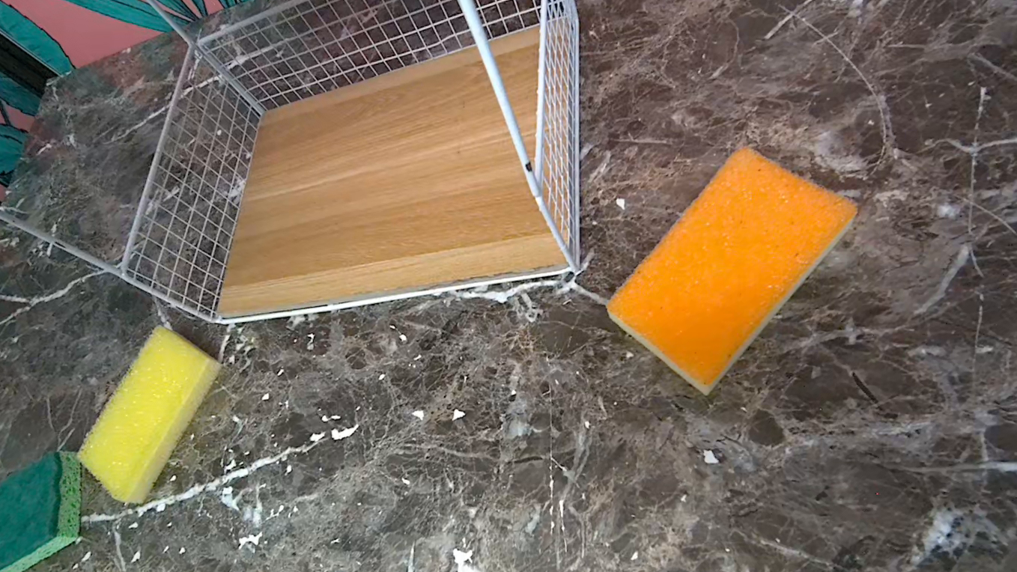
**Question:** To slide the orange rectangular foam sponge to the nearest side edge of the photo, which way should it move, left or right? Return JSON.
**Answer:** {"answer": "right"}

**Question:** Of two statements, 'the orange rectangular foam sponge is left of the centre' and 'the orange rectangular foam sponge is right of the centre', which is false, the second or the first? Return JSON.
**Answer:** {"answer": "the first"}

